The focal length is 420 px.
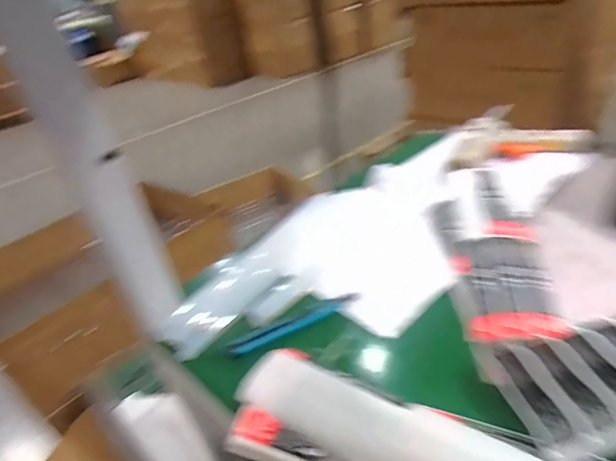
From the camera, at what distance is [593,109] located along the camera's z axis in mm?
1827

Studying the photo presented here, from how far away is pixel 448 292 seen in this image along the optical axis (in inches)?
16.28

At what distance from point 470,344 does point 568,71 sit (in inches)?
73.34

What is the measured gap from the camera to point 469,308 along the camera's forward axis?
383 millimetres

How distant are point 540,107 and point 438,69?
480 mm

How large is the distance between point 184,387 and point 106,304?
37.3 centimetres

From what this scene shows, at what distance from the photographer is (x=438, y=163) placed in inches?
24.98

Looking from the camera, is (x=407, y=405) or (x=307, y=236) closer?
(x=407, y=405)

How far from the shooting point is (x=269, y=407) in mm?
325

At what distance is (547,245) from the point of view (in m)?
0.429

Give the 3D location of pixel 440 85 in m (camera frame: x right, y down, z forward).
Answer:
(0.633, -0.693, 2.038)

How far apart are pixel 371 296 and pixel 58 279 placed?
132.7 cm

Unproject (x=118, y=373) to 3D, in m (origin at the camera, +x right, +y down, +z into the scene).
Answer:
(-0.474, 0.360, 1.056)

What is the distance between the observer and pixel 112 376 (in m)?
1.067

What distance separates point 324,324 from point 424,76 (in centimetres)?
193.2

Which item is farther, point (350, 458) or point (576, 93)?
point (576, 93)

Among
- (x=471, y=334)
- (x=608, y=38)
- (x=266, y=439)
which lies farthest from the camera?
(x=608, y=38)

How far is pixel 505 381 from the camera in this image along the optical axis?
1.026 ft

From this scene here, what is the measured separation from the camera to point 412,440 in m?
0.279

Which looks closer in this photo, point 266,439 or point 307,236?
point 266,439

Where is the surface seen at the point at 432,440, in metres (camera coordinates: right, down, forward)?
(0.082, 0.139, 0.274)

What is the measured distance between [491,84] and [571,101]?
338 millimetres

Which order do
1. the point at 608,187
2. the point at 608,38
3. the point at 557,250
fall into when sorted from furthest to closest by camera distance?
the point at 608,38
the point at 608,187
the point at 557,250
